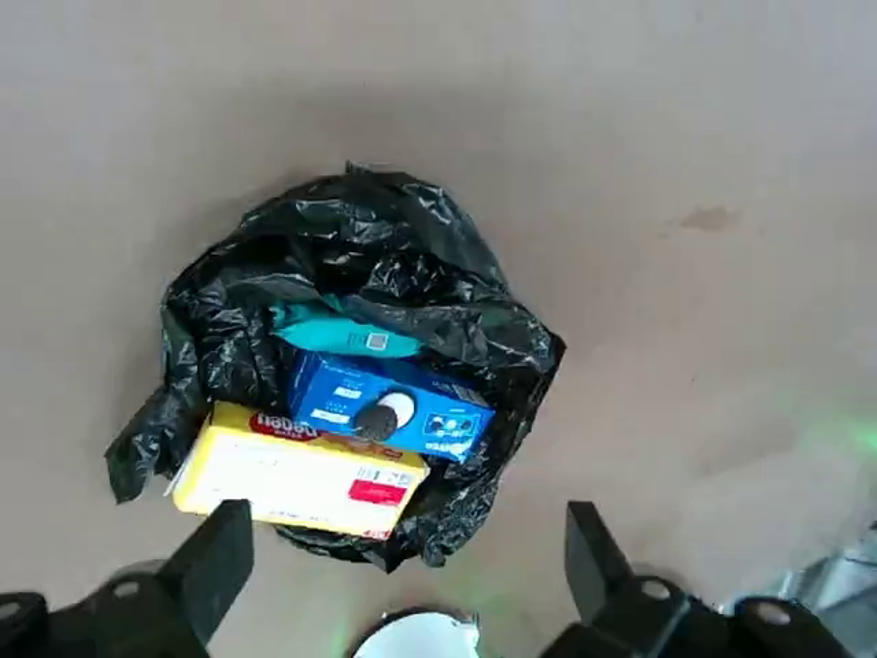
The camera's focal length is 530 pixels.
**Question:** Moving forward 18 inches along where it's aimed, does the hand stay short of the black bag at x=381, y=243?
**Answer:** No

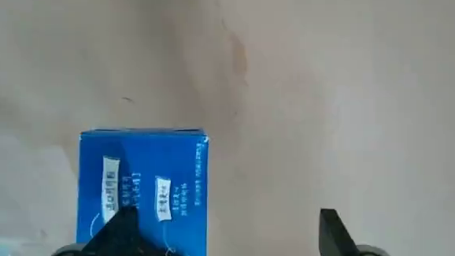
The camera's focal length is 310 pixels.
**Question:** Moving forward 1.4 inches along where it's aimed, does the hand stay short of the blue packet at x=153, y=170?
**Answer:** No

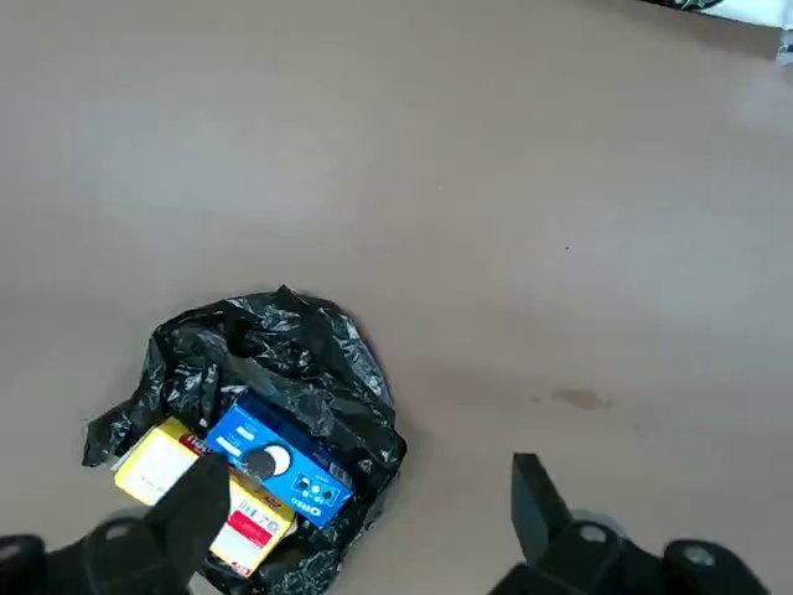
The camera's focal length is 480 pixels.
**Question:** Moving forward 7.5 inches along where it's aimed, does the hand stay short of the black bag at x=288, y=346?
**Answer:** Yes

